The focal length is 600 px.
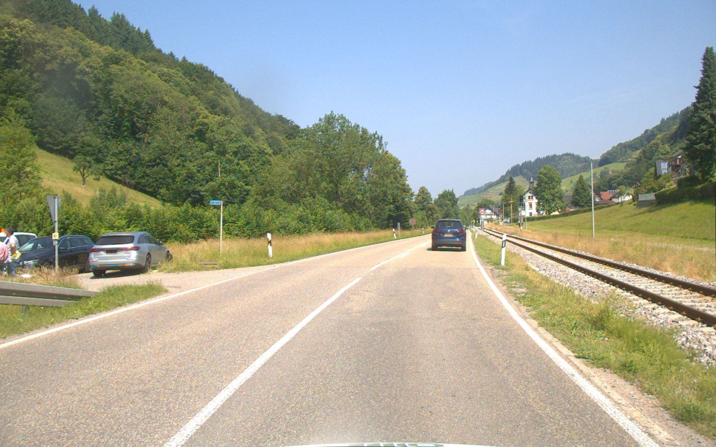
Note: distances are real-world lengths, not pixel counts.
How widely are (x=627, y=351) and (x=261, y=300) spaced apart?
7184 millimetres

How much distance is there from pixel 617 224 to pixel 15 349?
7707 centimetres

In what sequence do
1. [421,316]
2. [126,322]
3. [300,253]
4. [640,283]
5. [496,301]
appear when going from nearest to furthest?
1. [126,322]
2. [421,316]
3. [496,301]
4. [640,283]
5. [300,253]

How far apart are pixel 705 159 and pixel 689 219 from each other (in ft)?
66.9

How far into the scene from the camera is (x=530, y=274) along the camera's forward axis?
18.5 meters

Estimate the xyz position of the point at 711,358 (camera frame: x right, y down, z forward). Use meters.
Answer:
(4.15, 1.59, 7.19)

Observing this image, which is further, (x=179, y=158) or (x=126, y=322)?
(x=179, y=158)

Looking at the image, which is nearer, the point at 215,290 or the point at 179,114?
the point at 215,290

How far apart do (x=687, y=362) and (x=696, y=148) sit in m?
80.8

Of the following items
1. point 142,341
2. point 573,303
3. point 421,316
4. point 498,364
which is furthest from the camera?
point 573,303

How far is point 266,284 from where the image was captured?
15614mm

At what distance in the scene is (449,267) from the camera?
67.1ft

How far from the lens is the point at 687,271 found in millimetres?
18846

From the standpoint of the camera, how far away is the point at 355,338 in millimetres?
8321

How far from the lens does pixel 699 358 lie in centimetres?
731

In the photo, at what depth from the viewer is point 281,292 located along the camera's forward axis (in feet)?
45.1

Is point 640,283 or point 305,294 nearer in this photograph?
point 305,294

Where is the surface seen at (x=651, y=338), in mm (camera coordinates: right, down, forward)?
(3575, 1406, 7483)

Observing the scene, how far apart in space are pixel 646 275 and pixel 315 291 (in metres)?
10.6

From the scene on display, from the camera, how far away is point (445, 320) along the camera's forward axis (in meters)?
9.74

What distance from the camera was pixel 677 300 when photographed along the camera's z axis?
517 inches

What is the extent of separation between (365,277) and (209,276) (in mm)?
5268

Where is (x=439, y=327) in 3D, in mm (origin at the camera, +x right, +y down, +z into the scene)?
(1150, 1558, 9119)
